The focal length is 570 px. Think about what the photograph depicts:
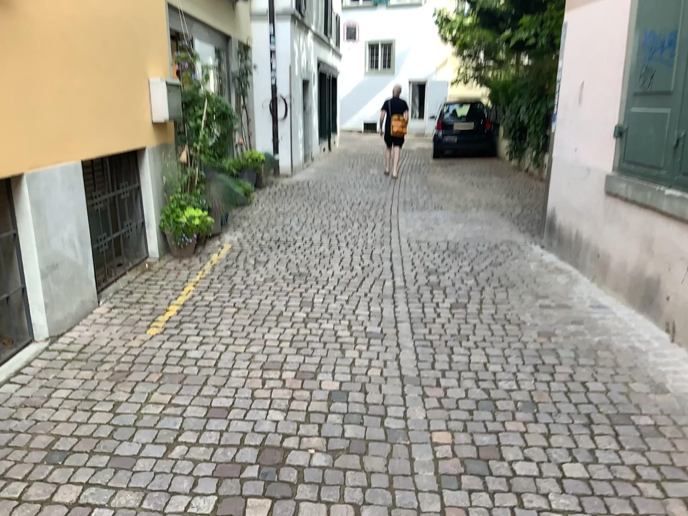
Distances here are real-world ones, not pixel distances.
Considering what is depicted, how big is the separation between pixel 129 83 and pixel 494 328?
3286mm

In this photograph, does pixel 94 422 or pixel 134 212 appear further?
pixel 134 212

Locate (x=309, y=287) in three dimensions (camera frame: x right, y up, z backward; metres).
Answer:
(-0.23, -0.23, -4.47)

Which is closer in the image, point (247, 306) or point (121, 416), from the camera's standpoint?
point (121, 416)

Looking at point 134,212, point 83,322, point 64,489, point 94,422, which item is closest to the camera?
point 64,489

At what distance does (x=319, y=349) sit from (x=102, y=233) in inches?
74.5

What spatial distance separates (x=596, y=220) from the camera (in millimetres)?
4520

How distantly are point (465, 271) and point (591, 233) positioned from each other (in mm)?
1047

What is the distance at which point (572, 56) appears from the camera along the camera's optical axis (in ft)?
16.1

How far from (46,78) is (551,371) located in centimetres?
325

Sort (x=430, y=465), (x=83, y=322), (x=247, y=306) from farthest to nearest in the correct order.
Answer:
(x=247, y=306) > (x=83, y=322) > (x=430, y=465)

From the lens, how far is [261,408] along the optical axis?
2711mm

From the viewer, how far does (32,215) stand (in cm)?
313

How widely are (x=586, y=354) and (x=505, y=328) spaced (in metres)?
0.54

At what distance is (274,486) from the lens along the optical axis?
217cm

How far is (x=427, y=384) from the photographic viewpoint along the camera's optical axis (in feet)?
9.75

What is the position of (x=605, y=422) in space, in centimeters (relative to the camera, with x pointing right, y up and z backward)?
(121, -74, -260)

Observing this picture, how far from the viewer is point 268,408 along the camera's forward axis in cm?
271

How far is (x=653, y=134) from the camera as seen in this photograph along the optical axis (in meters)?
3.68

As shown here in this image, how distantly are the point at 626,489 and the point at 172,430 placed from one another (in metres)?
1.86

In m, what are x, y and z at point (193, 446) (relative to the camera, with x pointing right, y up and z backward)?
(-0.61, -0.79, -2.41)

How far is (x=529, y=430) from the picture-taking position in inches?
101

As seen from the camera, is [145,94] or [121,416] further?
[145,94]
